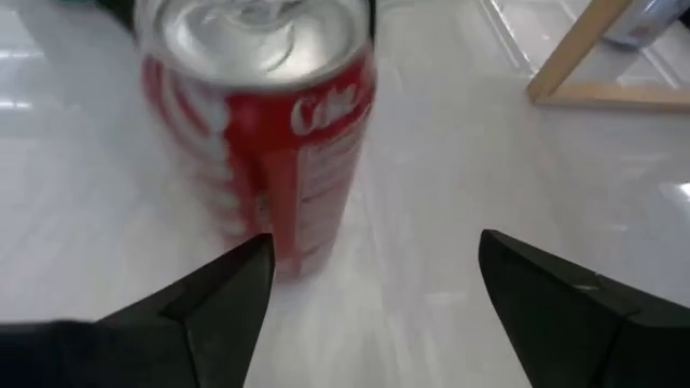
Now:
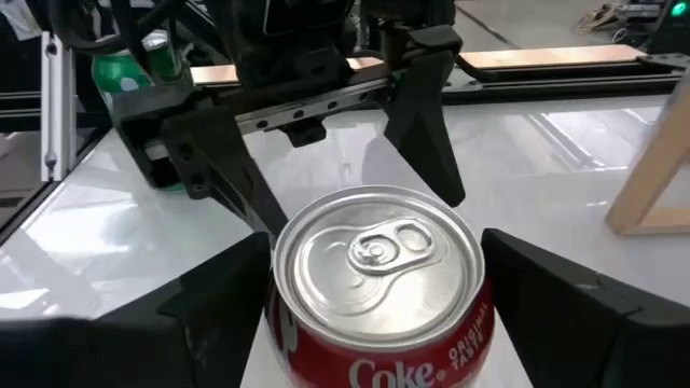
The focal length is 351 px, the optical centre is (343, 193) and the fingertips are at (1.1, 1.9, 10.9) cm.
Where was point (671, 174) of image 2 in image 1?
[589, 47]
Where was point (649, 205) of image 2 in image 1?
[566, 74]
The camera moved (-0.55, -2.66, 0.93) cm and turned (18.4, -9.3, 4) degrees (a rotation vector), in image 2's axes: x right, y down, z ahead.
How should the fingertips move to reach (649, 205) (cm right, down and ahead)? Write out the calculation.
Match in image 1: (566, 74)
Lens distortion: small
Without the rotation = (566, 74) rotated by (-18.4, 9.3, -4) degrees = (631, 166)
Parallax in y = 166 - 205 = -39 px
Pixels from centre = 166 - 193 = -27 px
Depth = (focal length × move down - pixels from centre × move ahead) / parallax = (351 × (-2.66) - (-27) × 0.93) / (-39) = (-933.66 - (-25.11)) / (-39) = -908.55 / (-39) = 23.3 cm
Right of the camera ≈ 20.6 cm
Down from the camera ≈ 0.8 cm
Offset = (right, down, depth) - fingertips = (20.6, 0.8, 23.3) - (1.1, 1.9, 10.9) = (19.5, -1.1, 12.4) cm
Between the fingers? no
